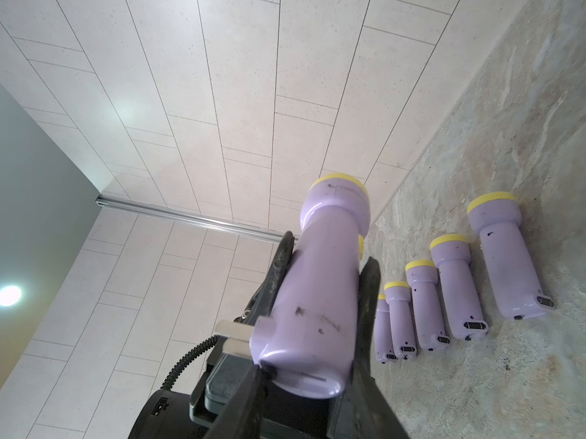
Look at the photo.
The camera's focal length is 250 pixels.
How far is the lilac plastic flashlight at 316,289 from the end effector fingertips? Use centimetres.
Answer:
3.3 cm
